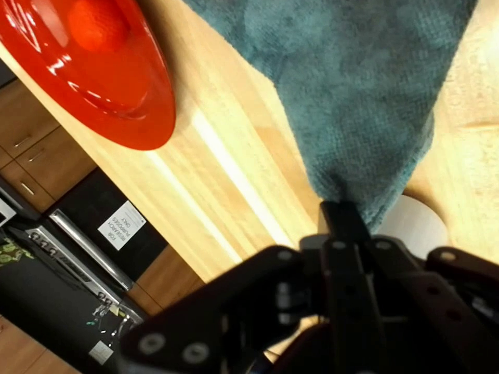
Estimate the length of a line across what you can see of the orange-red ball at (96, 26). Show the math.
Real size ≈ 4.5 cm
Opposite edges: (67, 26), (127, 26)
Apparent size = 127 - 67 = 60 px
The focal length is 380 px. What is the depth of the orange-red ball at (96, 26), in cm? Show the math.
Distance = focal length × real size / apparent size = 380 × 4.5 / 60 = 28.5 cm
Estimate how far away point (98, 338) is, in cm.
291.0
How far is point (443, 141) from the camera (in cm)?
23.9
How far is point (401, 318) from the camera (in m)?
0.096
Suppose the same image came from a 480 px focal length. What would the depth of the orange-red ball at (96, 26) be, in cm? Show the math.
Distance = focal length × real size / apparent size = 480 × 4.5 / 60 = 36.0 cm
